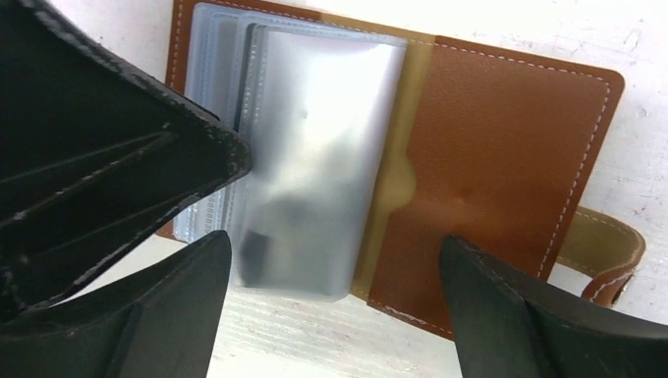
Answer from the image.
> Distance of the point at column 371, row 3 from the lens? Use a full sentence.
The point at column 371, row 3 sits 151 millimeters from the camera.
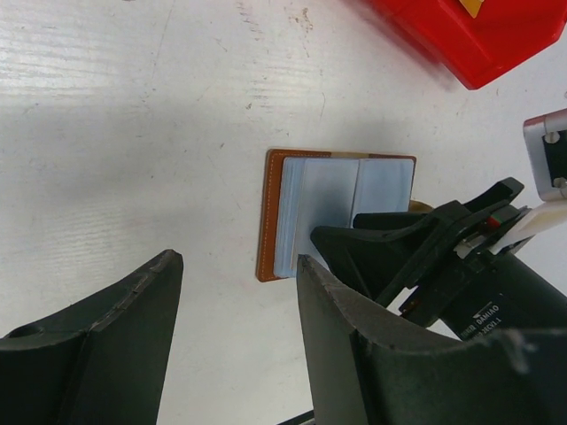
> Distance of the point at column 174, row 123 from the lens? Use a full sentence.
The point at column 174, row 123 sits 241 millimeters from the camera.
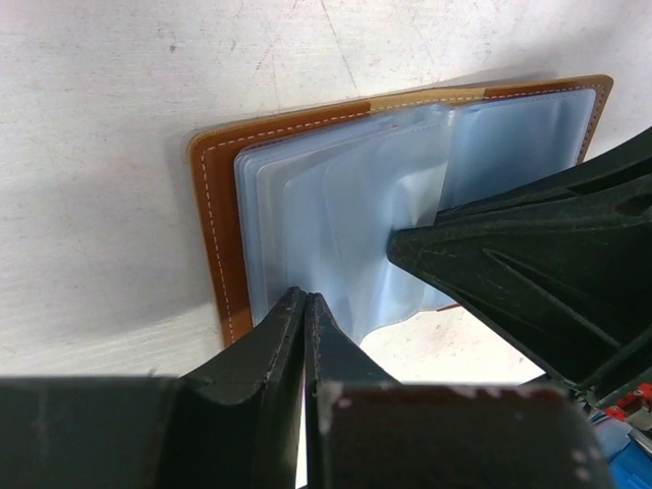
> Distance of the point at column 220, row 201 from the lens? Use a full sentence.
The point at column 220, row 201 sits 131 millimeters from the camera.
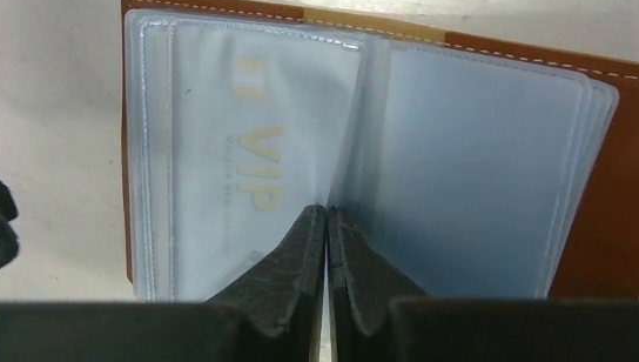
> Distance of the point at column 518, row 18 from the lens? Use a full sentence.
The point at column 518, row 18 sits 122 millimeters from the camera.
